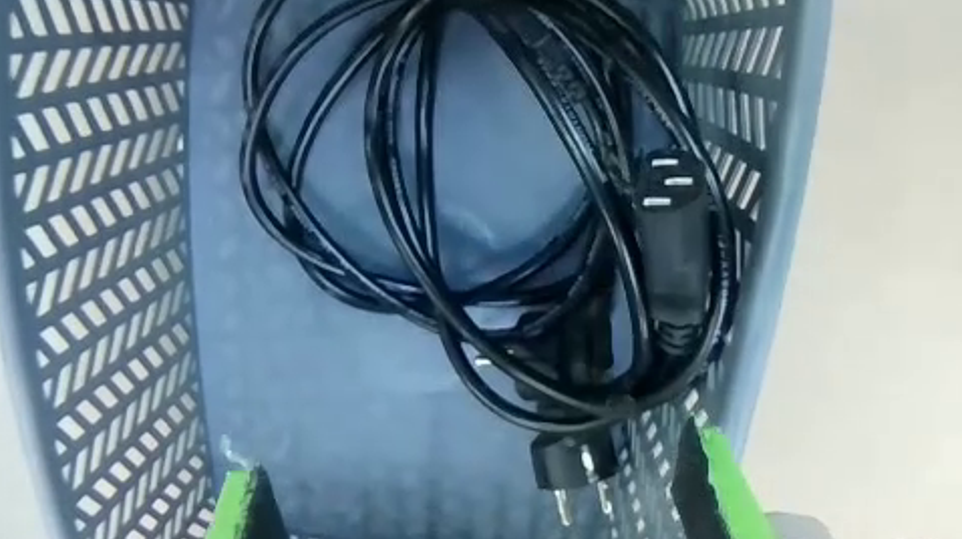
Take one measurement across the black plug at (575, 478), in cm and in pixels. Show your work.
Real size ≈ 3.2 cm
Edge pixels: (537, 482), (613, 475)
Apparent size = √((613 − 537)² + (482 − 475)²) = 76 px
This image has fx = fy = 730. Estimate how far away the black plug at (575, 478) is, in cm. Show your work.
Distance from the camera = focal length × real size / apparent size = 730 × 3.2 / 76 = 30.7 cm
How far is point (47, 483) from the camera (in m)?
0.22
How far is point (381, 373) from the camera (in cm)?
32.8
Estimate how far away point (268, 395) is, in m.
0.34
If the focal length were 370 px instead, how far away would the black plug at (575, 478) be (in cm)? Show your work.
Distance from the camera = focal length × real size / apparent size = 370 × 3.2 / 76 = 15.6 cm
